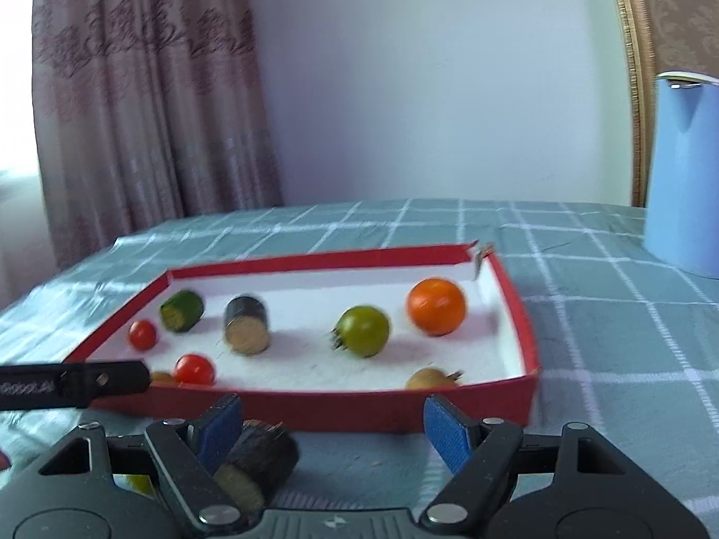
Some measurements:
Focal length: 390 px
6 cm wide hole, the green tomato pass or not
yep
